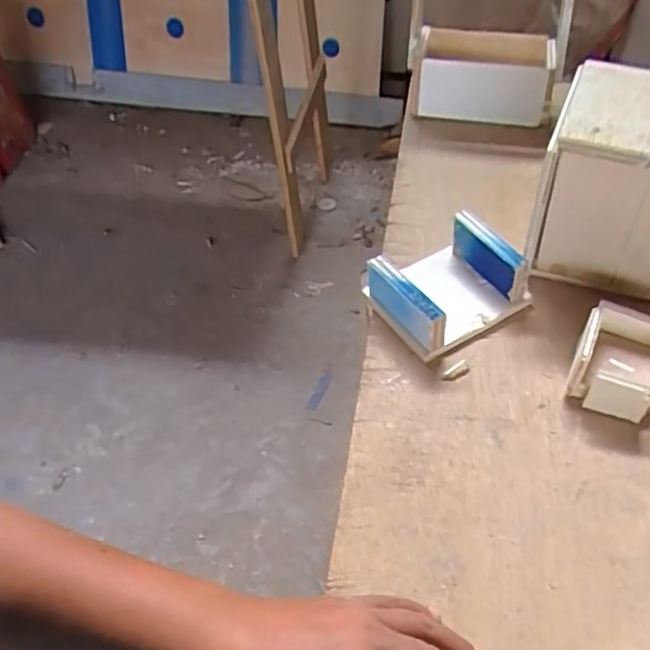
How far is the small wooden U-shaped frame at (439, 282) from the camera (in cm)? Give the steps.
Edges: (382, 320), (515, 248)
Physical size: about 13.1 cm
Size in pixels = sqrt((515 - 382)^2 + (320 - 248)^2) = 151 px
Focal length: about 620 px
Depth = focal length * physical size / size in pixels = 620 * 13.1 / 151 = 53.8 cm
